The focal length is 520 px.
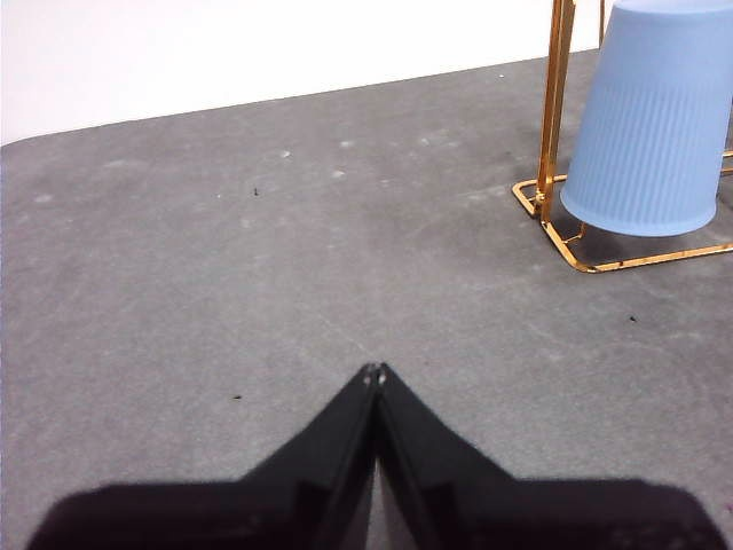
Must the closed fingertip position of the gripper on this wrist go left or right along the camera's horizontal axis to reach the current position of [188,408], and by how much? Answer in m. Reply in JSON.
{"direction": "left", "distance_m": 0.097}

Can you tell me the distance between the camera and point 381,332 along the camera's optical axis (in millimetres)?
303

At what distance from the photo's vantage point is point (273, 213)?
43.5 centimetres

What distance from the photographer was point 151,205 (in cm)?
47.2

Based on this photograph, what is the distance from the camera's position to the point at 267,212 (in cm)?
43.8

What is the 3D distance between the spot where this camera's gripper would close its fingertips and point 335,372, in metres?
0.153

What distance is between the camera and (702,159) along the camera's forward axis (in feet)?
0.852

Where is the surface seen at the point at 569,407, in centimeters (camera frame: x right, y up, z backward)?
(9.2, -6.2, -24.8)

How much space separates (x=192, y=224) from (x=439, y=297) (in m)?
0.229

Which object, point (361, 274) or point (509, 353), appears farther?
point (361, 274)

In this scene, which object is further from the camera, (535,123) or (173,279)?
(535,123)

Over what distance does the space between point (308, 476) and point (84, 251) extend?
407 millimetres

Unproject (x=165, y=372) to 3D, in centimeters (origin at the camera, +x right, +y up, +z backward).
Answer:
(-11.8, -5.5, -29.5)

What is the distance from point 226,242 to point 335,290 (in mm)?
117

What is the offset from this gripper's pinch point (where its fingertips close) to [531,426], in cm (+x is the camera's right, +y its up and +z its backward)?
(7.3, -4.3, -10.9)

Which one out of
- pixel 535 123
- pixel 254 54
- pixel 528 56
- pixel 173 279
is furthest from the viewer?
pixel 528 56

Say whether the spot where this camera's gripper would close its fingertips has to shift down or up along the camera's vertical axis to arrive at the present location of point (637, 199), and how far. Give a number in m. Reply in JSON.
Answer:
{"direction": "up", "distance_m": 0.067}

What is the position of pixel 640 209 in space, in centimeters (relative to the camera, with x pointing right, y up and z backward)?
(14.0, 3.5, -27.5)

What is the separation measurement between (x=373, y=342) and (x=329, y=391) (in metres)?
0.042

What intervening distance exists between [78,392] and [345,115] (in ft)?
1.417

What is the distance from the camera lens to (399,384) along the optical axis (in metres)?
0.114

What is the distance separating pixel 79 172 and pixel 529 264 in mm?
481

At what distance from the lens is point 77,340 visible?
1.069 feet

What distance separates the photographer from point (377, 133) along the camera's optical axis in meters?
0.555

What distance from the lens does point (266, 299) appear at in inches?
13.42

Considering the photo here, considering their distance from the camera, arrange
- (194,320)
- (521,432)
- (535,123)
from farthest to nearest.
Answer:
(535,123) > (194,320) > (521,432)

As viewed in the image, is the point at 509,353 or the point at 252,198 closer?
the point at 509,353
